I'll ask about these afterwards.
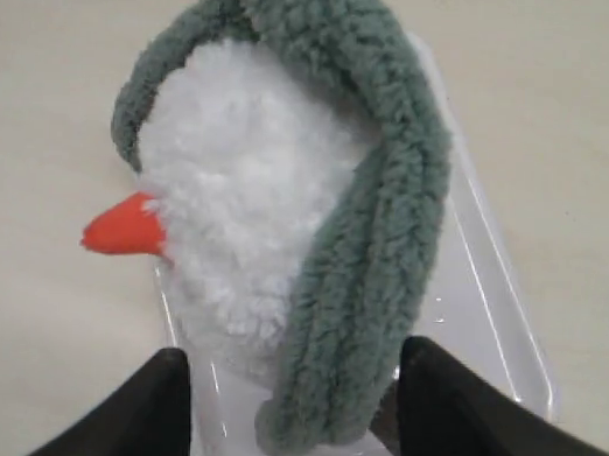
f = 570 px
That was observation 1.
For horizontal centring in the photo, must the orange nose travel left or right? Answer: Right.
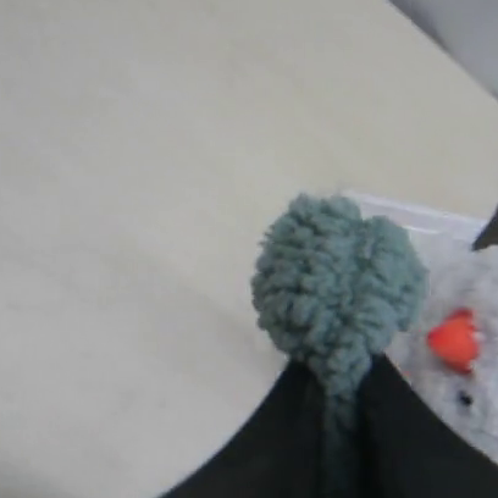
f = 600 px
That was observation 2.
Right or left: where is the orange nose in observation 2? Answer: Right.
